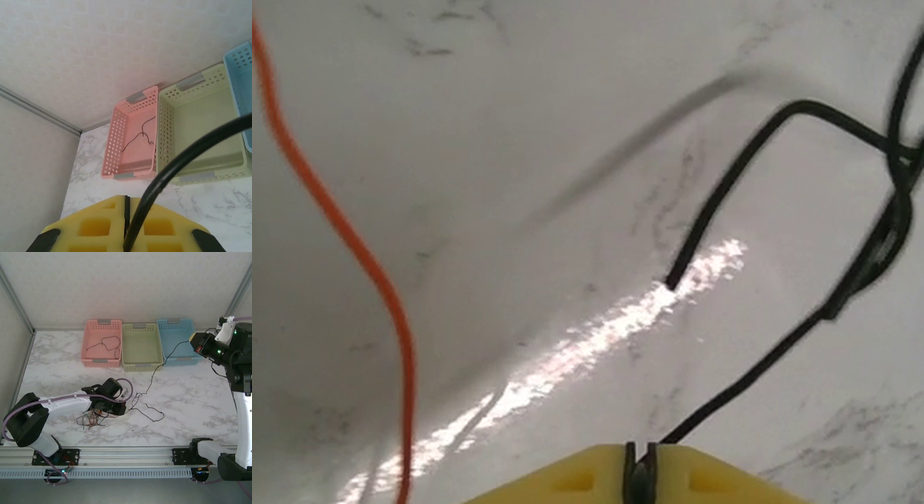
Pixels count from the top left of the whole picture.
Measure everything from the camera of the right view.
Given the spot at (x=443, y=0) and the spot at (x=730, y=460), the farther one from the lens is the spot at (x=730, y=460).
The depth of the spot at (x=346, y=426) is 4.5 inches.
The actual distance between the spot at (x=346, y=426) and the spot at (x=443, y=0) is close to 2.8 inches.
In camera coordinates, the spot at (x=362, y=422) has a depth of 4.6 inches.
The real-world distance between the spot at (x=500, y=246) and the spot at (x=362, y=422) is approximately 1.4 inches.
The estimated distance from the spot at (x=730, y=460) to the spot at (x=405, y=394) is 2.8 inches.
The scene depth at the spot at (x=500, y=246) is 4.7 inches.
The distance from the camera to the spot at (x=813, y=43) is 5.4 inches.
